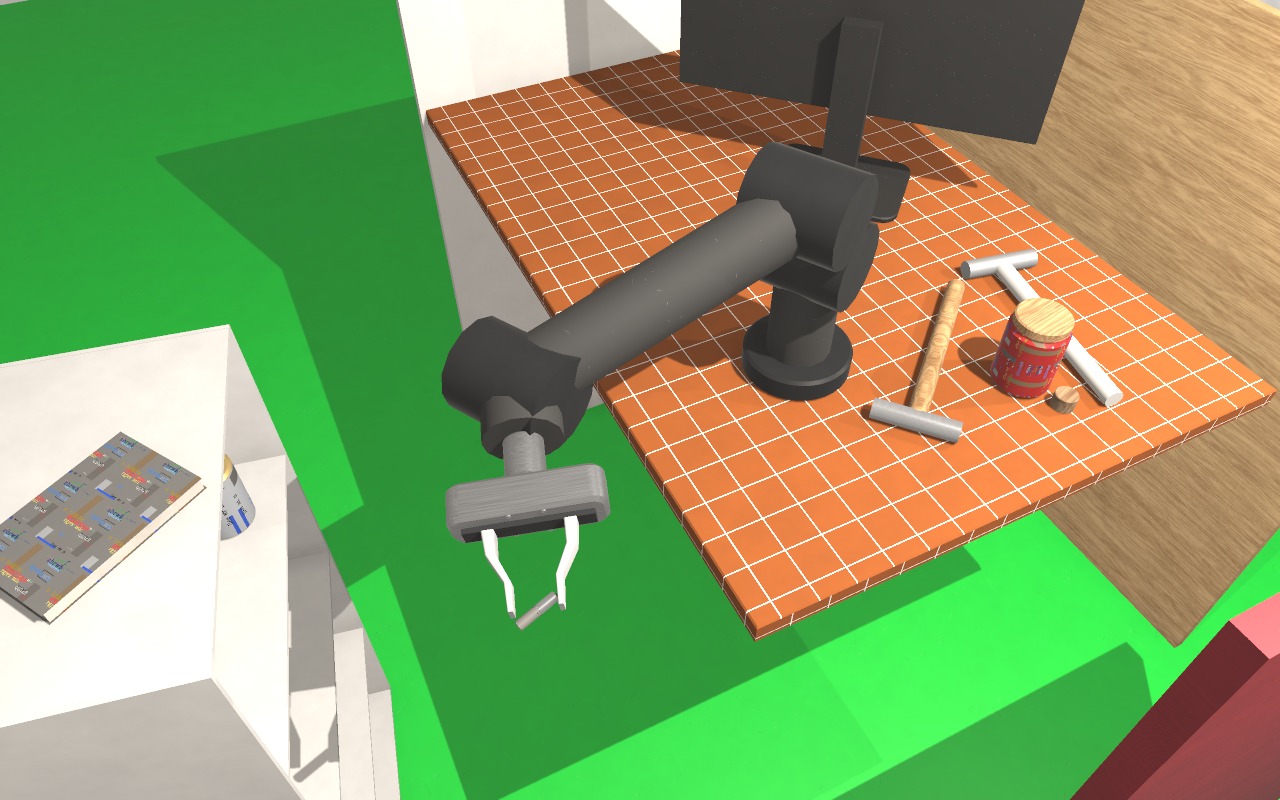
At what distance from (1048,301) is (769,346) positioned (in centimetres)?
35.0

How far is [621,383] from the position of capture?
1223mm

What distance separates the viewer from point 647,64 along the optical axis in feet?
5.988

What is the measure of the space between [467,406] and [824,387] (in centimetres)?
47.0

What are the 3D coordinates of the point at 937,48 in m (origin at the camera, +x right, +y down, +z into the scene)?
(0.425, -0.502, 1.322)

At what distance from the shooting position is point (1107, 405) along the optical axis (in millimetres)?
1184

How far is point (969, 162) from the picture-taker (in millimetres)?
1577

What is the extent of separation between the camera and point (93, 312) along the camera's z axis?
9.078ft

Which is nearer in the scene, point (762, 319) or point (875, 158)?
point (762, 319)

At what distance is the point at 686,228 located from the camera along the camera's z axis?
145.5cm

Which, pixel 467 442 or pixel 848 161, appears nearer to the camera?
pixel 848 161

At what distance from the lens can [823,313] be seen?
113.0 centimetres

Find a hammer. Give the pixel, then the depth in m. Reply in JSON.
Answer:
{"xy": [1023, 291], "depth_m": 1.309}

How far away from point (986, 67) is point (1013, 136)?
11.6 centimetres

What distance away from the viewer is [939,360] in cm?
121.4

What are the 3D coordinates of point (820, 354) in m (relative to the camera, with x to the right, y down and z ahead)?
(0.231, -0.058, 1.186)

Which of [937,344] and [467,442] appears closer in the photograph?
[937,344]

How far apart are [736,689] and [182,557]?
4.157ft
